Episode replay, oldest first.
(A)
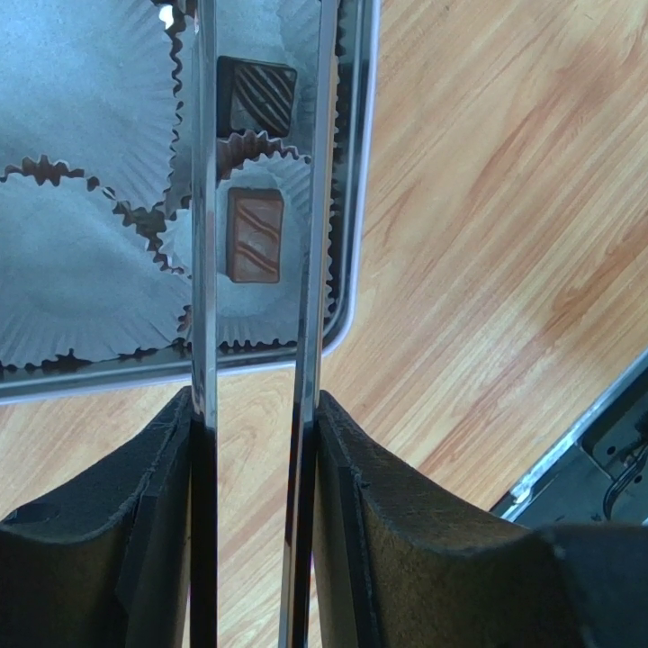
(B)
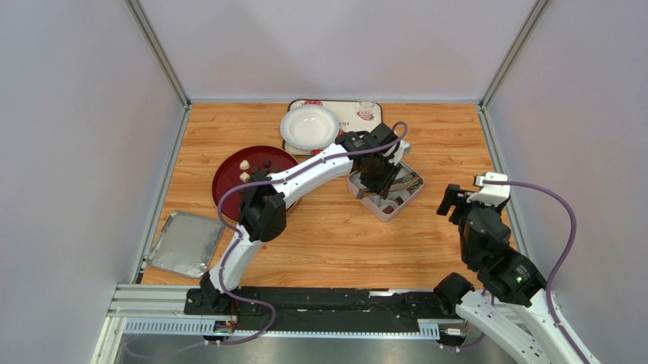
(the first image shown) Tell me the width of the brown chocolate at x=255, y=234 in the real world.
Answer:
2.0 cm
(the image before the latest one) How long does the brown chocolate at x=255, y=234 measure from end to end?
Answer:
3.5 cm
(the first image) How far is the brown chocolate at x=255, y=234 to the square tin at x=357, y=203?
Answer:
4.4 cm
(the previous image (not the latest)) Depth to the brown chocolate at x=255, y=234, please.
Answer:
21.6 cm
